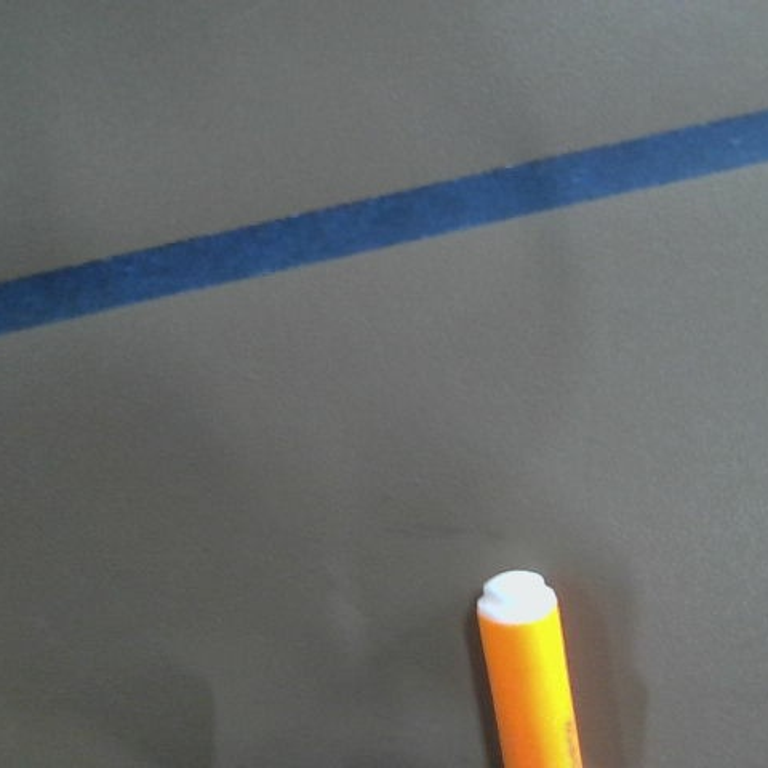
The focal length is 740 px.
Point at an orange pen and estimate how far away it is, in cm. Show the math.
Location: (519, 616)
Edges: (488, 677), (566, 666)
Span in pixels = √((566 - 488)² + (677 - 666)²) = 79 px
True span ≈ 1.6 cm
Depth = focal length · true span / span in pixels = 740 · 1.6 / 79 = 15.0 cm
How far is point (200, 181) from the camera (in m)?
0.148
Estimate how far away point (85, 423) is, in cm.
15.1
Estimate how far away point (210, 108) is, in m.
0.146
